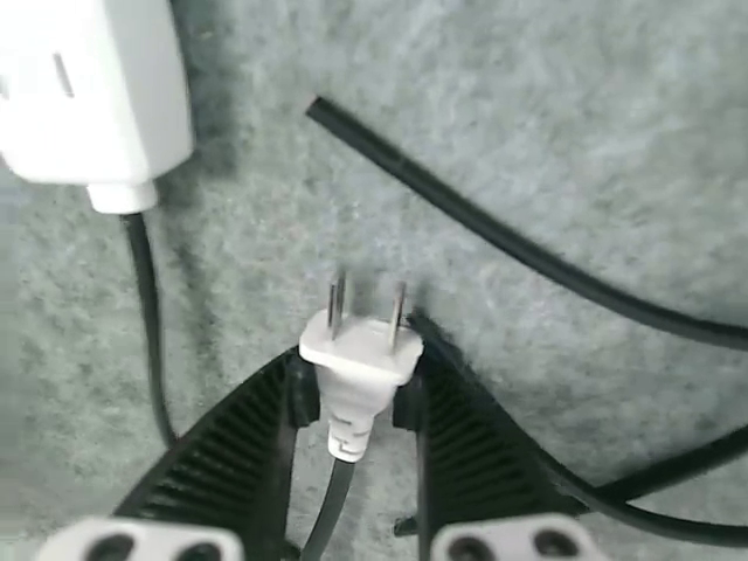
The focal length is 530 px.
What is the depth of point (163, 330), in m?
0.129
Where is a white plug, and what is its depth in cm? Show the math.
Pixel: (365, 357)
Opposite edges: (304, 331), (397, 388)
Size in pixels = √((397 − 304)² + (388 − 331)²) = 109 px
Real size ≈ 2.3 cm
Depth = focal length × real size ÷ size in pixels = 530 × 2.3 ÷ 109 = 11.2 cm
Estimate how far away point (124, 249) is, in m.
0.119
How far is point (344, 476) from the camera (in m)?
0.133
